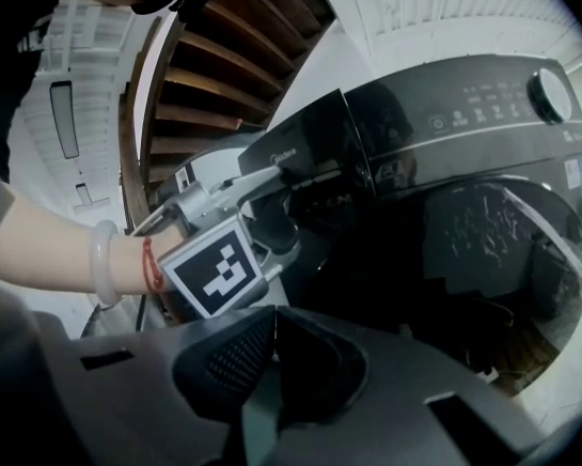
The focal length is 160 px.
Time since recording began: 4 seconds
What's the length of the vector from the detergent drawer near [325, 148] to point [210, 244]? (in cm) No need to be exact.
17 cm
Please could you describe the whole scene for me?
A dark front-loading washing machine with a round door and a control dial fills much of the right side, seen at a tilt through a wide-angle lens. On the left, an arm wearing a pale bangle and a red string bracelet reaches towards it, beside a grey device bearing a black-and-white square marker. Brown wooden slats and a white ceiling are visible behind, and parts of a gripper show along the bottom edge.
how much further back is point [266, 164] compared to the detergent drawer near [325, 148]
(in cm) No need to be exact.
Around 5 cm, I think.
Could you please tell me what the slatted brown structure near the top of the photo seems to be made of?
It seems to be made of wood.
Which one is closer to the lens, point [281, 91] or point [186, 242], in this image?
Point [186, 242], by the look of it.
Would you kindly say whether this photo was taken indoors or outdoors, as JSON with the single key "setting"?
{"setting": "indoors"}
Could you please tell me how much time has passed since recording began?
4 seconds have passed since recording began.
